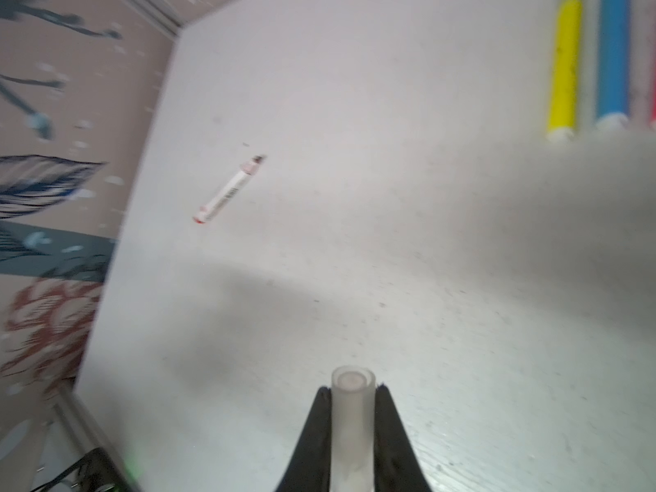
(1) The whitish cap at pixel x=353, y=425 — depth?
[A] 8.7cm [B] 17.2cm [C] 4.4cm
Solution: [A]
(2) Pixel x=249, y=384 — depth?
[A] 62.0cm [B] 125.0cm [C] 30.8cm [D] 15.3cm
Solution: [C]
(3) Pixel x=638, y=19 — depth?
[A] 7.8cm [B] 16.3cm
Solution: [B]
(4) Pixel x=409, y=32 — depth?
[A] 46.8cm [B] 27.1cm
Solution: [B]
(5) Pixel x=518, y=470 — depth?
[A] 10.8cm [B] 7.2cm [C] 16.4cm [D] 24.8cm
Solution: [C]
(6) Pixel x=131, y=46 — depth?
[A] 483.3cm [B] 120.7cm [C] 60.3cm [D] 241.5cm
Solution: [C]
